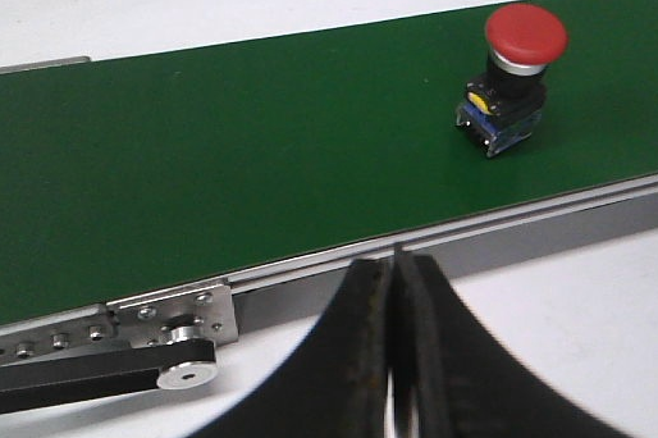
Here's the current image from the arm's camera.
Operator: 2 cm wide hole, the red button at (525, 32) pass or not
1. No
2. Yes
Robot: 1
